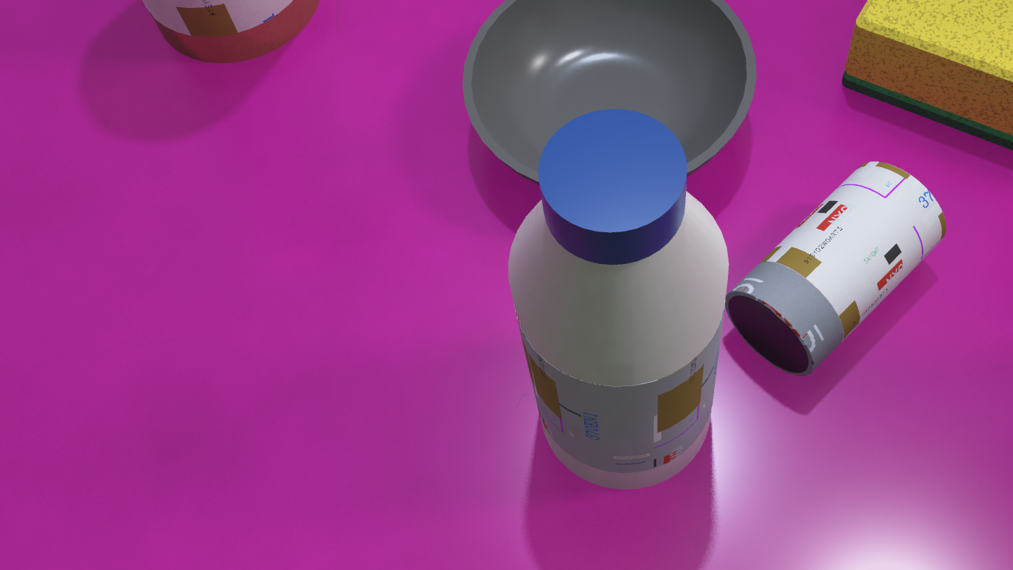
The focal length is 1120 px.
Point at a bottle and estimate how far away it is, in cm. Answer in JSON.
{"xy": [620, 300], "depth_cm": 23.9}
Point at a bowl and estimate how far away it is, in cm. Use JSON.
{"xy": [608, 68], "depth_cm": 39.5}
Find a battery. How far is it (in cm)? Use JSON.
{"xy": [836, 267], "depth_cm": 31.7}
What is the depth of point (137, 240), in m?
0.388
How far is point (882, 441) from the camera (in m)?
0.324
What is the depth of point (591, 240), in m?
0.224
